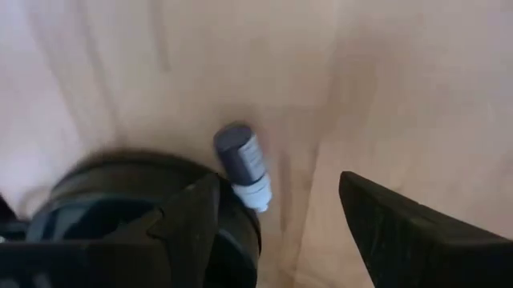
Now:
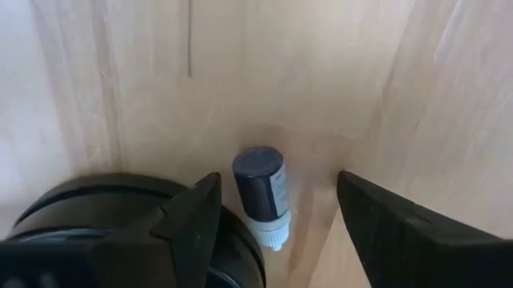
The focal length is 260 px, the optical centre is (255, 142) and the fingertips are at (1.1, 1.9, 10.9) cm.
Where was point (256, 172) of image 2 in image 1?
[229, 146]
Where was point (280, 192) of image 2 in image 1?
[253, 159]
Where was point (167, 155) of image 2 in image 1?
[161, 134]
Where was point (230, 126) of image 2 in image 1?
[208, 107]
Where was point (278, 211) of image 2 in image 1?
[254, 177]
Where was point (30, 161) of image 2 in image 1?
[53, 149]
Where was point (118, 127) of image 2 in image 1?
[118, 117]
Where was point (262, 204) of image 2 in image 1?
[239, 171]
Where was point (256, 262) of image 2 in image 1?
[249, 220]
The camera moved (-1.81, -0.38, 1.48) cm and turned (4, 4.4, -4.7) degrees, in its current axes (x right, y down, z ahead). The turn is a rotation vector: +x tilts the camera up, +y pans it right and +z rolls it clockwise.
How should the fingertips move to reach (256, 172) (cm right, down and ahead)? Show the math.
Match in image 1: (229, 146)
Lens distortion: small
Corrected for the turn = (229, 146) rotated by (-4, -4.4, 4.7) degrees = (208, 161)
Shift in x = 208 - 256 = -48 px
Pixels from centre = 208 - 255 = -47 px
Depth = (focal length × move right - pixels from centre × move ahead) / shift = (260 × (-1.81) - (-47) × 1.48) / (-48) = (-470.6 - (-69.56)) / (-48) = -401.04 / (-48) = 8.4 cm
Right of the camera = (x - centre x) × depth / focal length = (256 - 255) × 8.4 / 260 = 0.0 cm
Down from the camera = (y - centre y) × depth / focal length = (172 - 142) × 8.4 / 260 = 1.0 cm
Offset = (right, down, depth) - fingertips = (0.0, 1.0, 8.4) - (1.1, 1.9, 10.9) = (-1.1, -0.9, -2.5) cm
Would the fingertips close on that exact spot? maybe
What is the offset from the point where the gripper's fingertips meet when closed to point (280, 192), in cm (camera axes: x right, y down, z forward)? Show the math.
Match in image 1: (253, 159)
Lens distortion: small
Corrected for the turn = (253, 159) rotated by (-4, -4.4, 4.7) degrees = (231, 176)
Shift in x = 231 - 280 = -49 px
Pixels from centre = 231 - 255 = -24 px
Depth = (focal length × move right - pixels from centre × move ahead) / shift = (260 × (-1.81) - (-24) × 1.48) / (-49) = (-470.6 - (-35.52)) / (-49) = -435.08 / (-49) = 8.9 cm
Right of the camera = (x - centre x) × depth / focal length = (280 - 255) × 8.9 / 260 = 0.9 cm
Down from the camera = (y - centre y) × depth / focal length = (192 - 142) × 8.9 / 260 = 1.7 cm
Offset = (right, down, depth) - fingertips = (0.9, 1.7, 8.9) - (1.1, 1.9, 10.9) = (-0.2, -0.2, -2.0) cm
Would the fingertips close on that exact spot? yes
